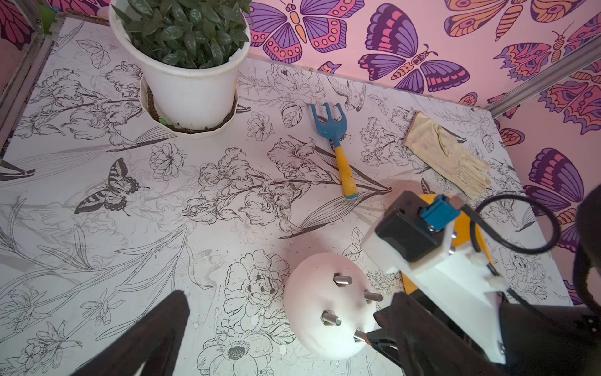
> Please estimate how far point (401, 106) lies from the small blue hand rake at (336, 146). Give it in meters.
0.272 meters.
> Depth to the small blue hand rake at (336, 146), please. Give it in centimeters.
44.0 centimeters.
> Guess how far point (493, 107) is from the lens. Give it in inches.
27.7 inches.
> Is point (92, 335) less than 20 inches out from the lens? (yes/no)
Yes.
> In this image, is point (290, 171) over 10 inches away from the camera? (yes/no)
Yes.
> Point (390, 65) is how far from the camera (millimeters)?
552 millimeters.
